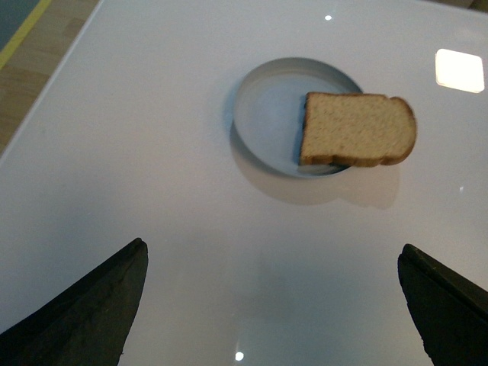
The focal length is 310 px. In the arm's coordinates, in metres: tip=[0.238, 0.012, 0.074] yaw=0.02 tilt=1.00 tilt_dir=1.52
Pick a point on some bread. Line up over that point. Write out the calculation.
Bread: pixel (354, 128)
Going straight down, the gripper lands at: (221, 312)
Gap right in the image: about 0.156 m
Gap up in the image: about 0.215 m
Image right, in the arm's axes = (cos(yaw), sin(yaw)) = (cos(0.02), sin(0.02)) = (1.000, 0.020)
Image up, in the arm's axes = (-sin(yaw), cos(yaw)) = (-0.020, 1.000)
Move = gap right * image right + gap up * image up = 0.156 * (1.000, 0.020) + 0.215 * (-0.020, 1.000) = (0.152, 0.218) m
Goal = tip + move = (0.238, 0.012) + (0.152, 0.218) = (0.390, 0.230) m
Distance to move = sqrt(0.152^2 + 0.218^2) = 0.266 m
Lined up before moving (within 0.02 m)? 0.266 >= 0.02, so no
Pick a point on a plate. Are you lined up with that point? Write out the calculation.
Plate: pixel (268, 106)
Going straight down, the gripper lands at: (221, 312)
Gap right in the image: about 0.053 m
Gap up in the image: about 0.273 m
Image right, in the arm's axes = (cos(yaw), sin(yaw)) = (cos(0.02), sin(0.02)) = (1.000, 0.020)
Image up, in the arm's axes = (-sin(yaw), cos(yaw)) = (-0.020, 1.000)
Move = gap right * image right + gap up * image up = 0.053 * (1.000, 0.020) + 0.273 * (-0.020, 1.000) = (0.048, 0.274) m
Goal = tip + move = (0.238, 0.012) + (0.048, 0.274) = (0.286, 0.286) m
Distance to move = sqrt(0.048^2 + 0.274^2) = 0.278 m
Lined up (within 0.02 m)? 0.278 >= 0.02, so no
